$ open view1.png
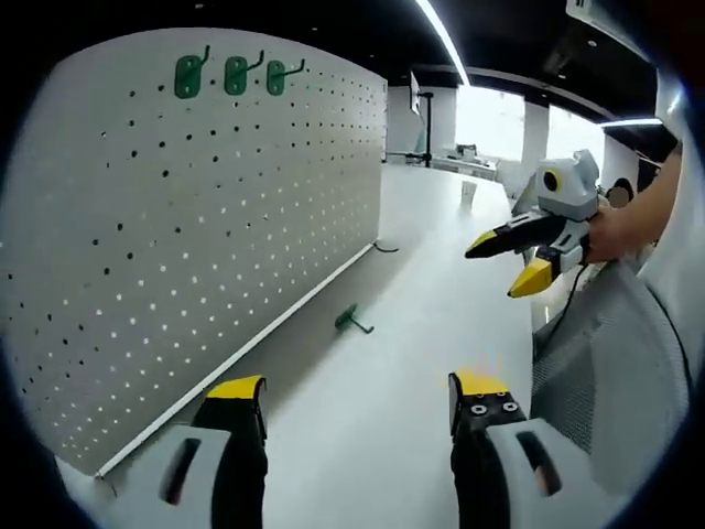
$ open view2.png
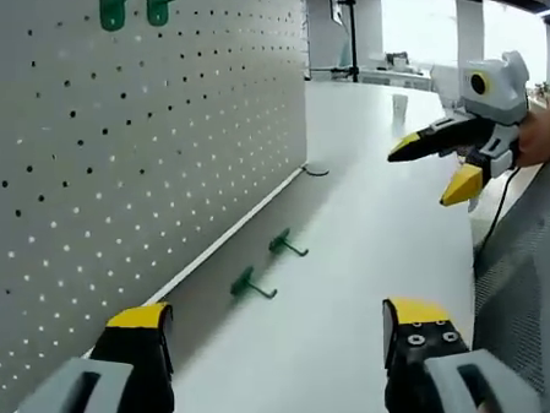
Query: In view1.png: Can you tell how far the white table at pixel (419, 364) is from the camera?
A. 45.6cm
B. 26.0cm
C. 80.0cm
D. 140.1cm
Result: B
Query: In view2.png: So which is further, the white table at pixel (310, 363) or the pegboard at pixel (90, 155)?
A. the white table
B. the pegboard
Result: A
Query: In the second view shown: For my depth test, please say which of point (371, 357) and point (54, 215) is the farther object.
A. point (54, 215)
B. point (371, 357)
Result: B
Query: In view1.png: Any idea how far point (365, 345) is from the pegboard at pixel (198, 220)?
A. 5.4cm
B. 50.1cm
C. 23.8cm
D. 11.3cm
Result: C
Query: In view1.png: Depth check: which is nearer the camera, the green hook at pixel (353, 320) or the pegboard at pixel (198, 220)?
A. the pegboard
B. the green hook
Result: A
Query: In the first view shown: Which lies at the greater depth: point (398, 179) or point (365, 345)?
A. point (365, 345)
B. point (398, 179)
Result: B
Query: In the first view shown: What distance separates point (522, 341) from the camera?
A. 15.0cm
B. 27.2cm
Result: B
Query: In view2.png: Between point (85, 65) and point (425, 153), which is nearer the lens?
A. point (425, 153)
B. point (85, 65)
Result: B
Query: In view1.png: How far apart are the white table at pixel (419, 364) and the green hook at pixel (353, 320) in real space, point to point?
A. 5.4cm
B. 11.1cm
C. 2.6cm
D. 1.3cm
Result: B
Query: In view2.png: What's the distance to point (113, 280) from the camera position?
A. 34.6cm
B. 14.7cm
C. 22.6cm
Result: C
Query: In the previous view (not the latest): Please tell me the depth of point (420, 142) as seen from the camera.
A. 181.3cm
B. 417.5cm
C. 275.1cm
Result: A
